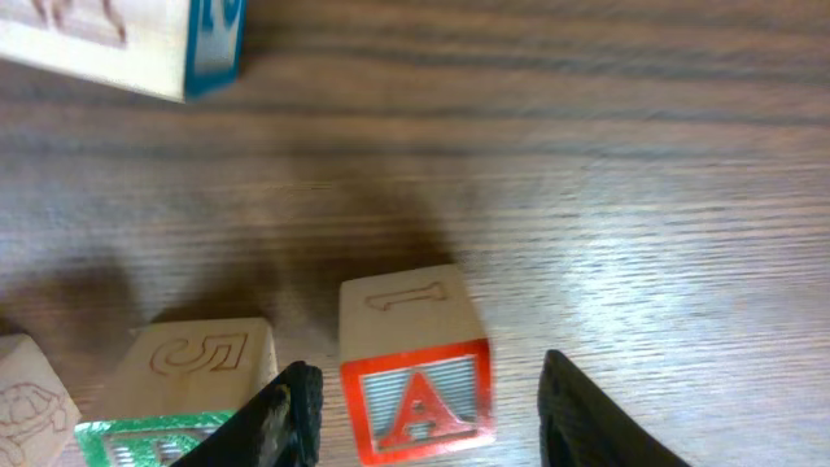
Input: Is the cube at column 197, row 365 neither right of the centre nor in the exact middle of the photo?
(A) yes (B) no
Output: A
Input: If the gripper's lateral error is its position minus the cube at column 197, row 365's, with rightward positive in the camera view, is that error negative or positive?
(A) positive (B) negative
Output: A
